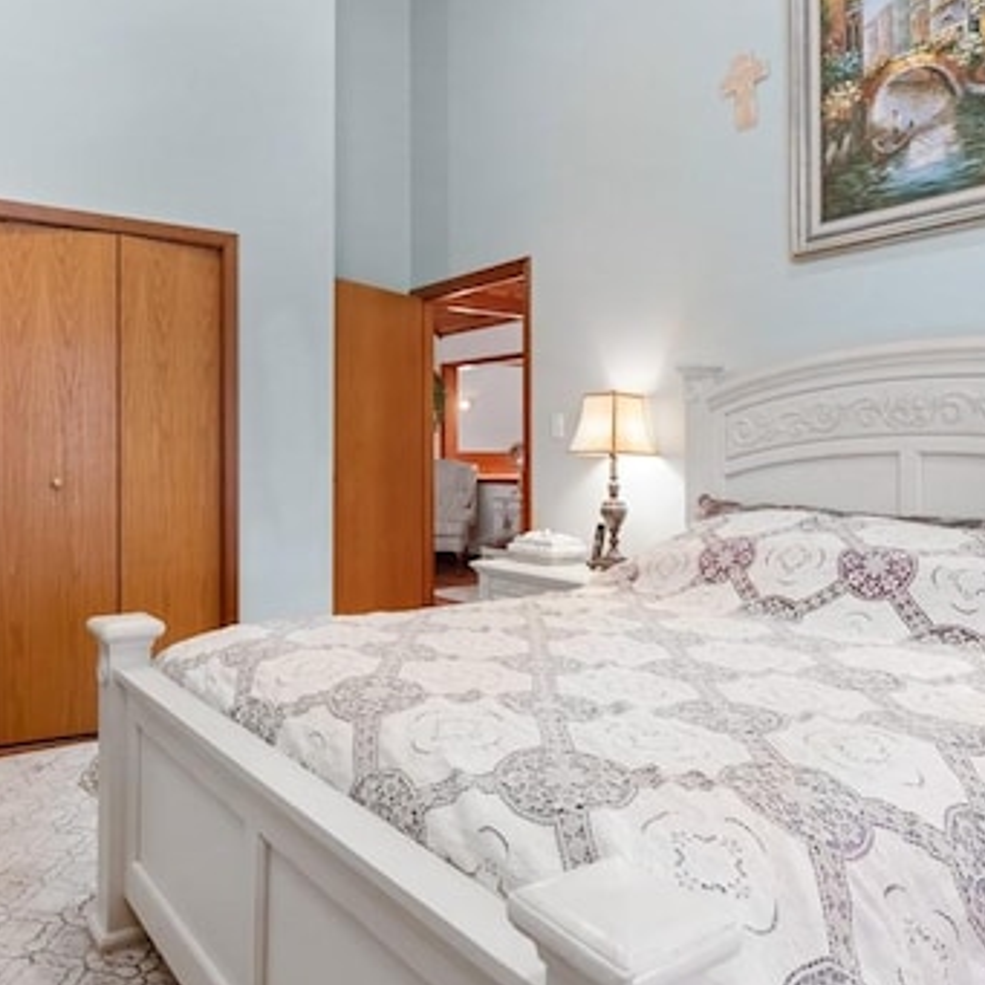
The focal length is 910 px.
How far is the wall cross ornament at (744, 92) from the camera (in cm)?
301.0
